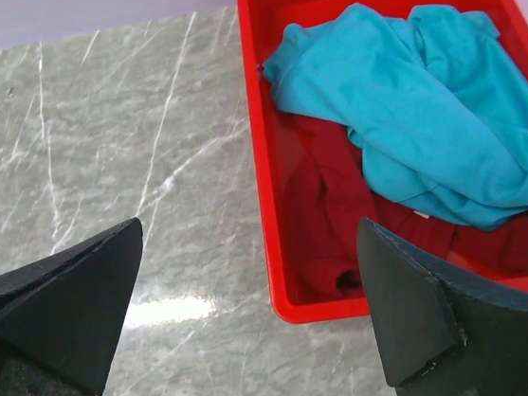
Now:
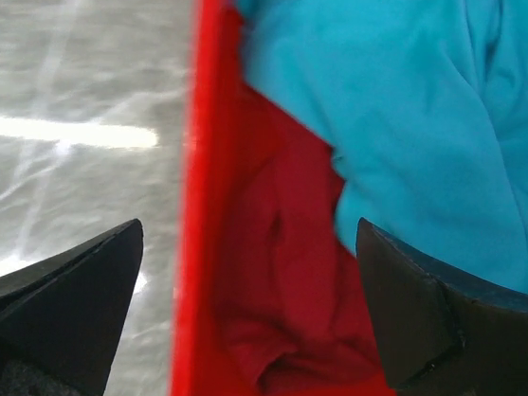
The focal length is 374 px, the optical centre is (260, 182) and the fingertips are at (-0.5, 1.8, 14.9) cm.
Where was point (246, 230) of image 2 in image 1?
[302, 199]
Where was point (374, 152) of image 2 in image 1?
[373, 118]
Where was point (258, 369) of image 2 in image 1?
[332, 283]
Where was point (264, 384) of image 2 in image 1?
[341, 291]
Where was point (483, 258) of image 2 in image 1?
[473, 157]
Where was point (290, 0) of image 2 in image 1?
[295, 62]
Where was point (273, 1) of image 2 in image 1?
[285, 67]
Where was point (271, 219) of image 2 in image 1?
[318, 184]
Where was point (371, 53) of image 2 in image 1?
[350, 70]
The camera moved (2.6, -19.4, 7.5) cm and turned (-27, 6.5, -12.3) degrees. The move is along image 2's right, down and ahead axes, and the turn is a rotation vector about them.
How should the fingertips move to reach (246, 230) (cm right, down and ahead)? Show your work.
In image 1: (302, 199)
Lens distortion: small
Without the rotation = (302, 199) rotated by (27, -6.5, 12.3) degrees = (276, 19)
Disparity in y = 19 - 230 = -211 px
Pixels from centre = 19 - 182 = -163 px
Depth = (focal length * move down - pixels from centre * move ahead) / disparity = (374 * (-19.4) - (-163) * 7.5) / (-211) = (-7255.6 - (-1222.5)) / (-211) = -6033.1 / (-211) = 28.6 cm
Right of the camera = (x - centre x) * depth / focal length = (246 - 260) * 28.6 / 374 = -1.1 cm
Down from the camera = (y - centre y) * depth / focal length = (230 - 182) * 28.6 / 374 = 3.7 cm
From the fingertips = (right, down, depth) - fingertips = (-1.1, 3.7, 28.6) - (-0.5, 1.8, 14.9) = (-0.6, 1.9, 13.7) cm
Would closing now pinch that exact spot? no
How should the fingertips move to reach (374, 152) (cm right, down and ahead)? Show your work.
In image 1: (373, 118)
Lens distortion: small
Without the rotation = (373, 118) rotated by (27, -6.5, 12.3) degrees = (380, -60)
Disparity in y = -60 - 152 = -212 px
Pixels from centre = -60 - 182 = -242 px
Depth = (focal length * move down - pixels from centre * move ahead) / disparity = (374 * (-19.4) - (-242) * 7.5) / (-212) = (-7255.6 - (-1815)) / (-212) = -5440.6 / (-212) = 25.7 cm
Right of the camera = (x - centre x) * depth / focal length = (374 - 260) * 25.7 / 374 = 7.8 cm
Down from the camera = (y - centre y) * depth / focal length = (152 - 182) * 25.7 / 374 = -2.1 cm
From the fingertips = (right, down, depth) - fingertips = (7.8, -2.1, 25.7) - (-0.5, 1.8, 14.9) = (8.3, -3.9, 10.8) cm
Would closing now pinch that exact spot? no
